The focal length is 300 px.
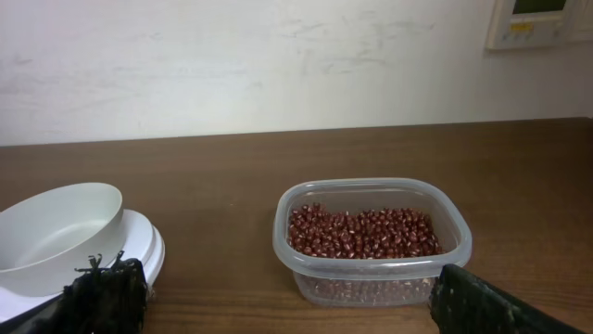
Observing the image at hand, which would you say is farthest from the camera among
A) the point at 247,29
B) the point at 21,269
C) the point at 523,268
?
the point at 247,29

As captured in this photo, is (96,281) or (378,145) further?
(378,145)

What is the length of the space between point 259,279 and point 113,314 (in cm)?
23.8

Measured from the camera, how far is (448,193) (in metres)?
0.409

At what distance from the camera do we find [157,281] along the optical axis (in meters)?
0.311

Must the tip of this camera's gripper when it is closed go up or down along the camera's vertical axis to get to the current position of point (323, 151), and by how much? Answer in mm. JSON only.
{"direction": "up", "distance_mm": 61}

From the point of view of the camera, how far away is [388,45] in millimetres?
546

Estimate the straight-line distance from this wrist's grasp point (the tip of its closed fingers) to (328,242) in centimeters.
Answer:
18.1

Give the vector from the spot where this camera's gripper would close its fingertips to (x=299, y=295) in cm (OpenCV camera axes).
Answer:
(0.6, 8.8, 19.0)

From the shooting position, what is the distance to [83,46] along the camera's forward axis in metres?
0.559

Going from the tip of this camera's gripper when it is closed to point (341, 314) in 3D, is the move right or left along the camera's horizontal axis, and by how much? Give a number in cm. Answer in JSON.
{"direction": "right", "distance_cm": 4.2}

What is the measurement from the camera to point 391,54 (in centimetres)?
55.3

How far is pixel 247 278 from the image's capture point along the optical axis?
30.6cm

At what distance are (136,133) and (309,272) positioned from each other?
0.567 meters

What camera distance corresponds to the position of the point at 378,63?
0.562m

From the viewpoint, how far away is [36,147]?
2.134 feet

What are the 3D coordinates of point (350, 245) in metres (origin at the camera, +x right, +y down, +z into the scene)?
(0.051, 0.071, 0.270)

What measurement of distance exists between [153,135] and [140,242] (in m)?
0.397

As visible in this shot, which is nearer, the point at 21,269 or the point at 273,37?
the point at 21,269

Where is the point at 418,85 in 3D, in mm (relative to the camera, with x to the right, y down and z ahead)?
(241, -156, 579)

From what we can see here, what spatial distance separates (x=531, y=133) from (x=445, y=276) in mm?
615

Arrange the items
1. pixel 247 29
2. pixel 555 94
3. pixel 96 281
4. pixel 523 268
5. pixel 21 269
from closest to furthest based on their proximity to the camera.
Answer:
pixel 96 281, pixel 21 269, pixel 523 268, pixel 247 29, pixel 555 94

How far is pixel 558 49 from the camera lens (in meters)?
0.536

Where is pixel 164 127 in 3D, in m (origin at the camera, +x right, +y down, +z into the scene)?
(-0.275, -0.082, 0.637)

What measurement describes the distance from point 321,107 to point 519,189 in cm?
35.6

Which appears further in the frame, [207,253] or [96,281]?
[207,253]

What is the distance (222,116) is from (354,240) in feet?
1.430
